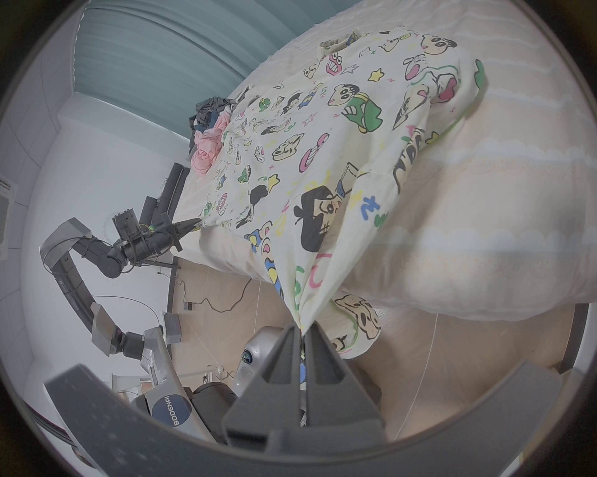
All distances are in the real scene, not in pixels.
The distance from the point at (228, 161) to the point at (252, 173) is 200 mm.
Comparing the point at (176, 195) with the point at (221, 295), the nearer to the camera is the point at (221, 295).
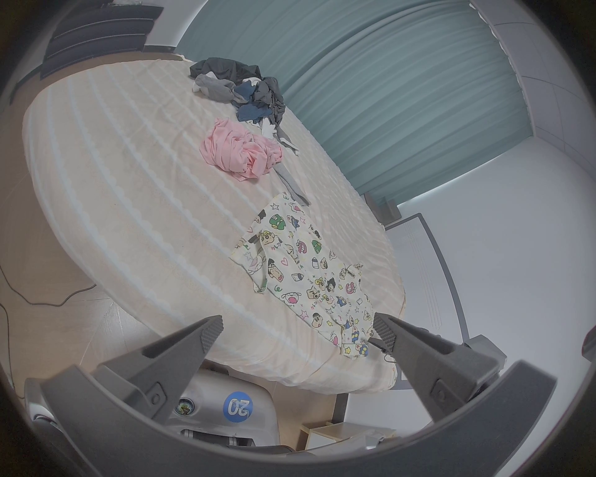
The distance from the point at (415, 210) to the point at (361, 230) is 1054 mm.
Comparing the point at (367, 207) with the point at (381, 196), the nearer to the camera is the point at (367, 207).
